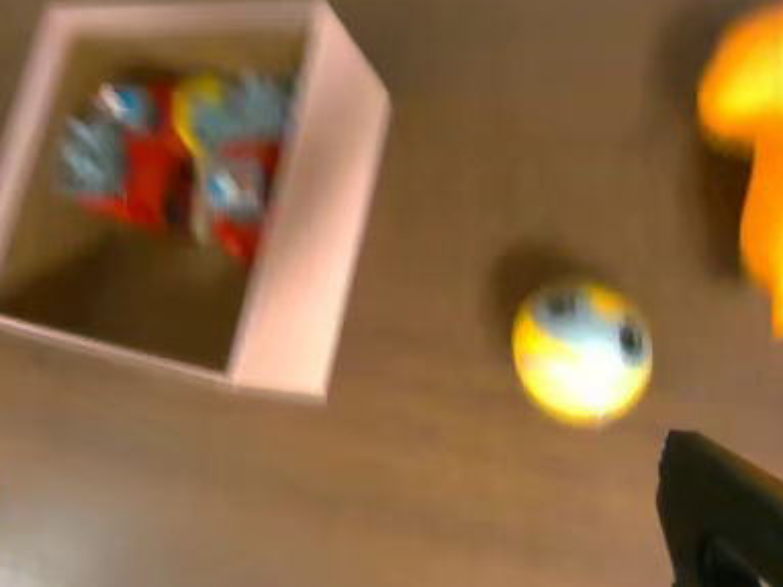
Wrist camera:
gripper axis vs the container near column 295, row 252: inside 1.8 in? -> no
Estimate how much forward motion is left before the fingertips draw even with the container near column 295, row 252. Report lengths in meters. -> roughly 0.215 m
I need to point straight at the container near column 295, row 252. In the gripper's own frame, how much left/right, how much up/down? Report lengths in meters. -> left 0.006 m; down 0.072 m
